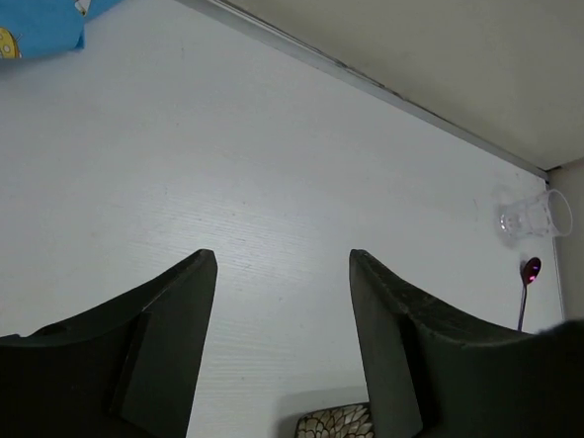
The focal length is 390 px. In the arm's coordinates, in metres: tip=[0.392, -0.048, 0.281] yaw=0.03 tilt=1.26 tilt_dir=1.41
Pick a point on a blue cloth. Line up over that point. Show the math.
Blue cloth: pixel (32, 13)
Spot straight below the gripper: (144, 305)
Error right in the picture: about -0.131 m
Error up in the picture: about 0.237 m
Picture right, in the arm's axes = (cos(yaw), sin(yaw)) = (cos(0.03), sin(0.03)) = (1.000, 0.030)
Picture up, in the arm's axes = (-sin(yaw), cos(yaw)) = (-0.030, 1.000)
Move = error right * picture right + error up * picture up = -0.131 * (1.000, 0.030) + 0.237 * (-0.030, 1.000) = (-0.138, 0.233) m
New position = tip + move = (0.392, -0.048) + (-0.138, 0.233) = (0.254, 0.185) m
Length of the move = sqrt((-0.138)^2 + 0.233^2) = 0.271 m
Lined up already (within 0.02 m)? 0.271 >= 0.02, so no
